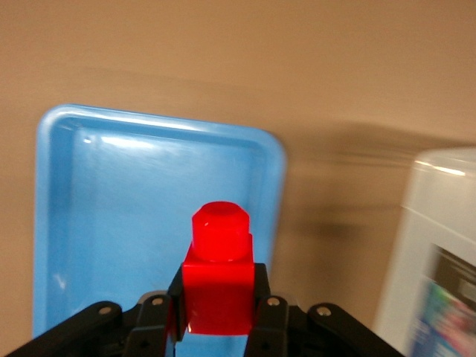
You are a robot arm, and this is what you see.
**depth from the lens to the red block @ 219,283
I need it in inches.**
The camera is 5 in from the red block @ 219,283.

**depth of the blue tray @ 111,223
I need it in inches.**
The camera is 13 in from the blue tray @ 111,223.

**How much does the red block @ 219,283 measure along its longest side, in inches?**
Roughly 2 in.

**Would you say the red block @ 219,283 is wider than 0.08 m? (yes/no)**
No

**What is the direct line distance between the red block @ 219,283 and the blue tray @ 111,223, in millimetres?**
Approximately 266 mm.

